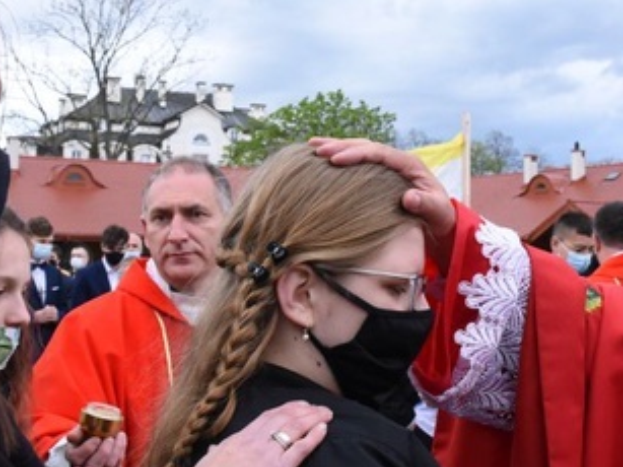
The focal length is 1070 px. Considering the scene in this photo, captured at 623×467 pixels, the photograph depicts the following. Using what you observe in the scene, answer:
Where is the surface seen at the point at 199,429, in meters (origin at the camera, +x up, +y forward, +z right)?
(-0.34, 1.86, -0.19)

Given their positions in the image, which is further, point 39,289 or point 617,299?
point 39,289

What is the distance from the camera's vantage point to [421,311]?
197 centimetres

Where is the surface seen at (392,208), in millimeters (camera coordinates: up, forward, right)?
(48, 2028, 156)

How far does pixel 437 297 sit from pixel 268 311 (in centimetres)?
68

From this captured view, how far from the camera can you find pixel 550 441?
234 centimetres

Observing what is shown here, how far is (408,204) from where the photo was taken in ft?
6.74

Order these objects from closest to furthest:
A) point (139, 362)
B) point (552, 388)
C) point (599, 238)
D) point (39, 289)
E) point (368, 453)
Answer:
point (368, 453), point (552, 388), point (139, 362), point (599, 238), point (39, 289)

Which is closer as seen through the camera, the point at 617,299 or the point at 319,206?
the point at 319,206

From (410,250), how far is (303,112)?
3955 centimetres

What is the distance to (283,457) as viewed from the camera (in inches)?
62.9

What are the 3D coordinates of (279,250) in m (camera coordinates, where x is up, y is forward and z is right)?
(-0.03, 1.93, -0.06)

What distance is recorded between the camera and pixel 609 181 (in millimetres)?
31123

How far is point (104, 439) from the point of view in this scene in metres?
2.63

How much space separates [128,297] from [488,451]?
6.82ft

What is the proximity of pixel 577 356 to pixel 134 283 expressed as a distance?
231cm

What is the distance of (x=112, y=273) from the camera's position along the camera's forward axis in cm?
1025

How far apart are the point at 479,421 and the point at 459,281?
0.35 m

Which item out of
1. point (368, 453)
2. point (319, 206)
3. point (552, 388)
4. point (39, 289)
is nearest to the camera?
point (368, 453)

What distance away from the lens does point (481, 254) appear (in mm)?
2414

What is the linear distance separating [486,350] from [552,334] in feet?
0.53

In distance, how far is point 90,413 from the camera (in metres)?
2.60
